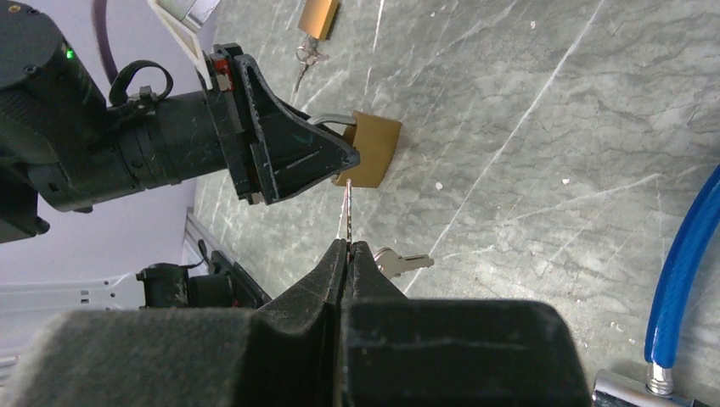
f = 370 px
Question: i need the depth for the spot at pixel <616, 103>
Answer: 20.8cm

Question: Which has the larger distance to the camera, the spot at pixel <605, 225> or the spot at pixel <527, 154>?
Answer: the spot at pixel <527, 154>

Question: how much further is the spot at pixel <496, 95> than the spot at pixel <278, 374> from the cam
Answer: 22.0cm

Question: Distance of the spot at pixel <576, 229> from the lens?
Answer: 22.3cm

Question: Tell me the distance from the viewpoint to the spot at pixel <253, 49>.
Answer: 58.0cm

